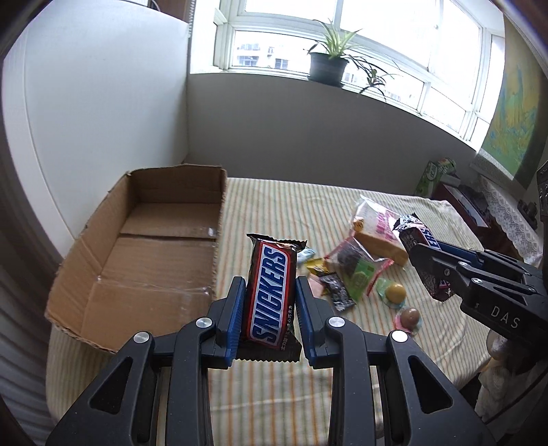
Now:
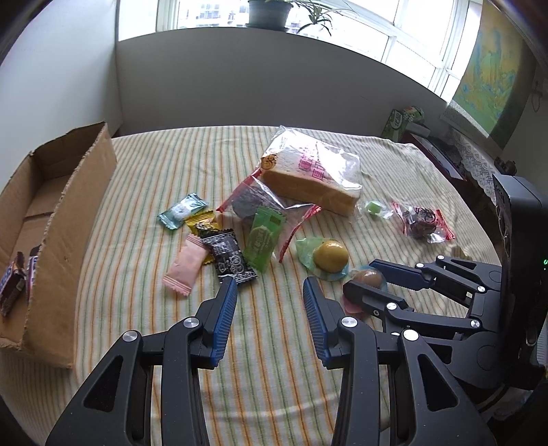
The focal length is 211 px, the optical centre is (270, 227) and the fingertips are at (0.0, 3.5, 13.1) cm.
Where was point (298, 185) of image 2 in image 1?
[376, 244]
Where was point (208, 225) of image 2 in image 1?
[322, 268]
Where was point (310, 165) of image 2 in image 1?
[383, 229]
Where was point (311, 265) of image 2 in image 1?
[384, 298]
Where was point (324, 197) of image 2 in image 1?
[392, 253]
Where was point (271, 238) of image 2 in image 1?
[367, 280]
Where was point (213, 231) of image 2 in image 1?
[325, 273]
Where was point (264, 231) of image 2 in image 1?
[363, 275]
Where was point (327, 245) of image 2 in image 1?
[393, 285]
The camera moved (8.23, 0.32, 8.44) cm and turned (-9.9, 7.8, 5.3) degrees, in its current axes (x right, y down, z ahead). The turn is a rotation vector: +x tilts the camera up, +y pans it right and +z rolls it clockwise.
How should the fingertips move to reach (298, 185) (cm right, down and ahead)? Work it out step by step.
Match in image 1: (376, 244)
Lens distortion: too large to triangulate
Depth by eye ≈ 20.1 cm
Right of the camera = (x − centre x) × depth / focal length = (298 − 270) × 20.1 / 211 = 2.7 cm
Down from the camera = (y − centre y) × depth / focal length = (185 − 227) × 20.1 / 211 = -4.0 cm
Offset = (right, down, depth) − fingertips = (2.7, -4.0, 20.1) − (0.0, 3.5, 13.1) = (2.7, -7.5, 7.0) cm
Would the fingertips close on that exact spot? no
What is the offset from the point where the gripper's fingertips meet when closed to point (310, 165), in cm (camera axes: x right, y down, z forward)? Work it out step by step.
Match in image 1: (383, 229)
Lens distortion: too large to triangulate
Depth by eye ≈ 19.9 cm
Right of the camera ≈ 4.0 cm
Down from the camera ≈ -6.1 cm
Offset = (right, down, depth) − fingertips = (4.0, -6.1, 19.9) − (0.0, 3.5, 13.1) = (4.0, -9.6, 6.8) cm
Would the fingertips close on that exact spot? no
